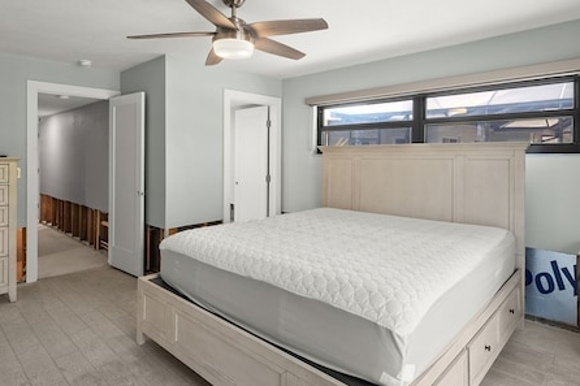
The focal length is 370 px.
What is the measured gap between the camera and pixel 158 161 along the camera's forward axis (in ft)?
13.1

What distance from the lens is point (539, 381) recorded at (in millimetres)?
2275

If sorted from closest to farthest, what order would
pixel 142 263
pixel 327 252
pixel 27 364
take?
pixel 327 252 < pixel 27 364 < pixel 142 263

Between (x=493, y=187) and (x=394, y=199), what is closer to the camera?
(x=493, y=187)

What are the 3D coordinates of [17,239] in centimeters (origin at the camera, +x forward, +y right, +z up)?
(393, -280, -47)

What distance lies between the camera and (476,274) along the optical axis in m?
2.08

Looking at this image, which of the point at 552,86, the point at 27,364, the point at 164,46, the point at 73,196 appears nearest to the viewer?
the point at 27,364

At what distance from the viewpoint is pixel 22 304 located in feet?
11.2

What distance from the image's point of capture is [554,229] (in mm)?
2939

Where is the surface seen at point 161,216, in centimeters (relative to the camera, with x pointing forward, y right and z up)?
(397, -135, -23)

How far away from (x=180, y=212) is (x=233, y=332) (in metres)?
2.34

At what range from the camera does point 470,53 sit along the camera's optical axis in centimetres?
325

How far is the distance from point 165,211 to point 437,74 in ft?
10.0

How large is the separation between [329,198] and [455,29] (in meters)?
2.06

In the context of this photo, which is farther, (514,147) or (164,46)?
(164,46)

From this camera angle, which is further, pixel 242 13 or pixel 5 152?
pixel 5 152

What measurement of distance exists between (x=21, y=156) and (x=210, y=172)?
1897 millimetres

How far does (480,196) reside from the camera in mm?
3023

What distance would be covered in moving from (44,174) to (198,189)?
511 centimetres

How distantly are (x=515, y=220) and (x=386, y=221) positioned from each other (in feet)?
3.18

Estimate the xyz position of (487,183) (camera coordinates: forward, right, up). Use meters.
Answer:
(2.98, 1.60, 0.08)

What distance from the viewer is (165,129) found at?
385 centimetres

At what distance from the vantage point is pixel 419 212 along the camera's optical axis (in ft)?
11.1
